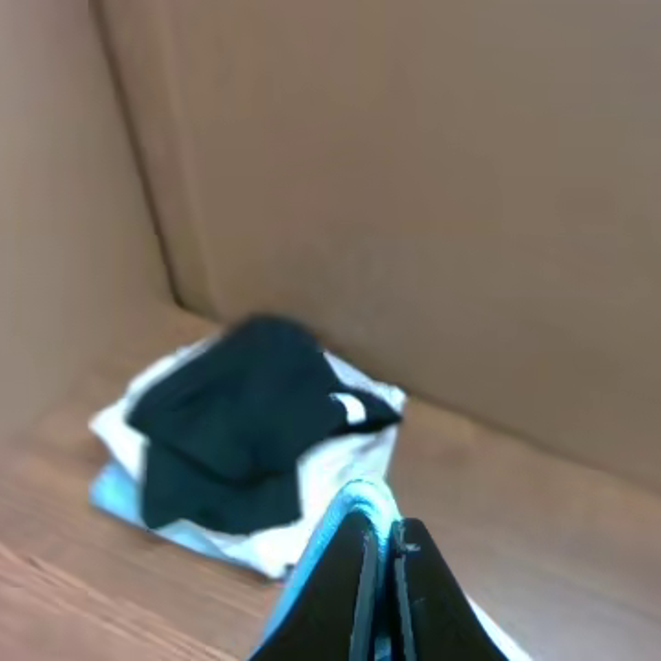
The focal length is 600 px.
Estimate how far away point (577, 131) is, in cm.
46.1
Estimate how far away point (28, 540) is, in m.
0.623
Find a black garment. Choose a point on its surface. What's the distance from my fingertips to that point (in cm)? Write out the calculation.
Where the fingertips would meet: pixel (378, 543), depth: about 9.5 cm
Black garment: pixel (232, 415), depth: about 59.0 cm
Forward = object depth - fingertip depth = 59.0 - 9.5 = 49.5 cm
Right of the fingertips: about -14.9 cm
Down from the fingertips: about 4.9 cm
Total distance = sqrt(forward^2 + right^2 + down^2) = sqrt(49.5^2 + (-14.9)^2 + 4.9^2) = 51.9 cm
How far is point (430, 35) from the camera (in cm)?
45.2
